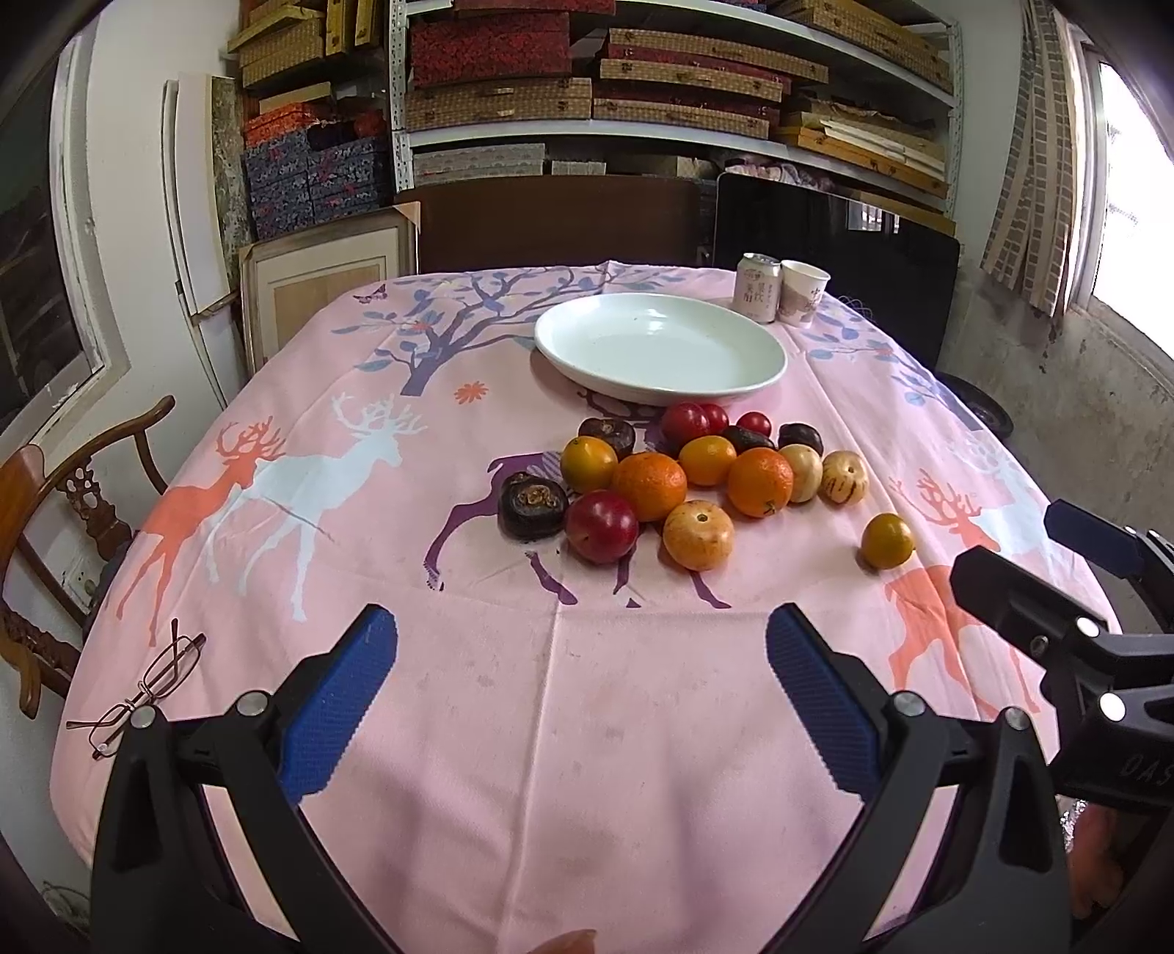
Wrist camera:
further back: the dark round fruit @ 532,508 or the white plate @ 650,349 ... The white plate.
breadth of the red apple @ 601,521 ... 39 mm.
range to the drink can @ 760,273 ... 519 mm.
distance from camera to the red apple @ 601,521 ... 243 mm.
